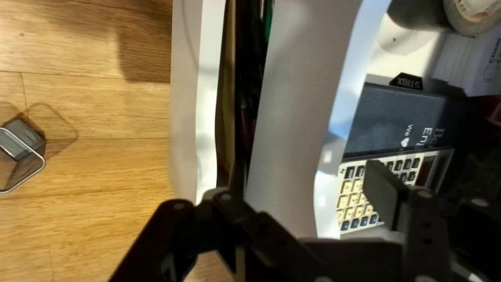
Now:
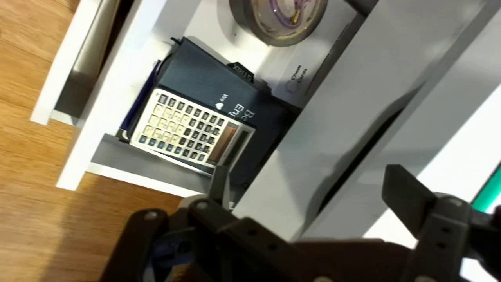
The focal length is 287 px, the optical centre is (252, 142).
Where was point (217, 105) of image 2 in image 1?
[403, 142]
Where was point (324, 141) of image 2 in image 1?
out of view
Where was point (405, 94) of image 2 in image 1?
out of view
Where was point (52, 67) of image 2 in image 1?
[198, 187]
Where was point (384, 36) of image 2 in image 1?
out of view
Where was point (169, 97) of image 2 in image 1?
[356, 166]
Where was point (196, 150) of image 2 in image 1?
hidden
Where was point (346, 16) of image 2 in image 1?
out of view
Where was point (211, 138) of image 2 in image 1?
hidden
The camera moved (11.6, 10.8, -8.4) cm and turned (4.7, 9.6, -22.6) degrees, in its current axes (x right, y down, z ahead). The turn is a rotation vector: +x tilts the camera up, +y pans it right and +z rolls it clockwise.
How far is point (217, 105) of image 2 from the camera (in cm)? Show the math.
Same point in image 1: (403, 142)
Lens distortion: small
With the camera's turn undone = (403, 142) rotated by (-4.7, -9.6, 22.6) degrees = (333, 210)
Disparity in x = 333 - 217 = 116 px
Pixels from centre = 333 - 252 = 81 px
Depth = (focal length * move right - pixels from centre * move ahead) / disparity = (287 * 11.6 - 81 * (-8.4)) / 116 = (3329.2 - (-680.4)) / 116 = 4009.6 / 116 = 34.6 cm
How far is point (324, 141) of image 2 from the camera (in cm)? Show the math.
Same point in image 1: out of view, so can't triangulate
Depth ≈ 27.2 cm
